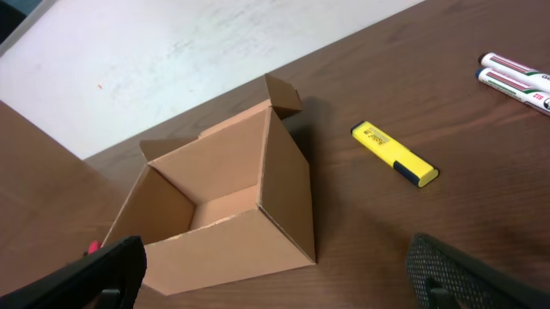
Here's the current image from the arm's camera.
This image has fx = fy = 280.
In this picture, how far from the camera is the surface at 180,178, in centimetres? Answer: 38.1 centimetres
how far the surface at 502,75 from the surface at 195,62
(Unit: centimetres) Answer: 56.7 centimetres
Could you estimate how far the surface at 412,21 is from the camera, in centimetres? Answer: 46.5 centimetres
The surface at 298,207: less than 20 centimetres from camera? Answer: no
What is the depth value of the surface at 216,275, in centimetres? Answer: 27.4 centimetres
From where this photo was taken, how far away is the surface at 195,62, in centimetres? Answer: 64.5 centimetres
